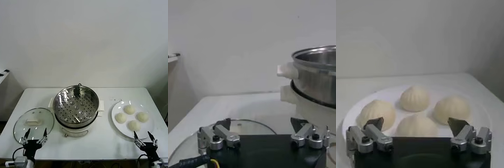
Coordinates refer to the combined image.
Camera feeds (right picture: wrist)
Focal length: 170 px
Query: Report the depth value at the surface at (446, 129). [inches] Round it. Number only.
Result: 15
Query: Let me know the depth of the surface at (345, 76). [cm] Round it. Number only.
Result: 66
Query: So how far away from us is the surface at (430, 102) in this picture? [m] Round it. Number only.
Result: 0.48
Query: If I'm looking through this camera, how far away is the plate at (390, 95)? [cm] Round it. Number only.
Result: 49
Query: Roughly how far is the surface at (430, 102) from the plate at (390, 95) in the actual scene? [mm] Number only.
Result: 116
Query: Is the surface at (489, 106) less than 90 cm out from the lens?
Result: Yep.
